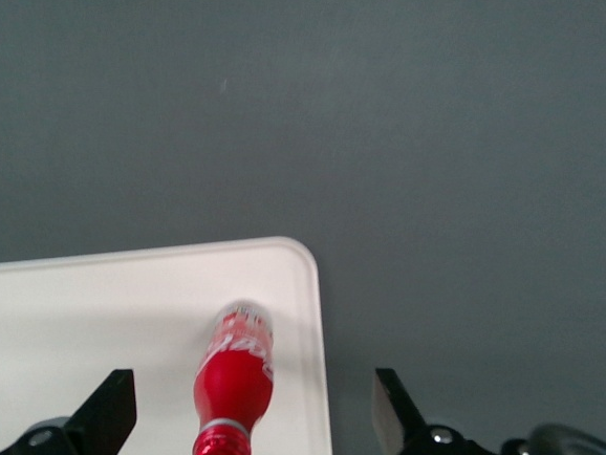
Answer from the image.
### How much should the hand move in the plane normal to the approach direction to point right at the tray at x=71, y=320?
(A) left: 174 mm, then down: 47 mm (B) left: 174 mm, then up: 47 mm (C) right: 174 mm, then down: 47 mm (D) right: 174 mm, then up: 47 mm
(A) left: 174 mm, then down: 47 mm

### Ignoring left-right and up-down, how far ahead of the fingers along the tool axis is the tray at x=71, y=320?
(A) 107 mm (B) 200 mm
(B) 200 mm

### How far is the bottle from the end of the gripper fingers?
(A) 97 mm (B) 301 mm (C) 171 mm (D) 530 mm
(A) 97 mm

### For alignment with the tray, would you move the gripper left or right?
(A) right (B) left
(B) left

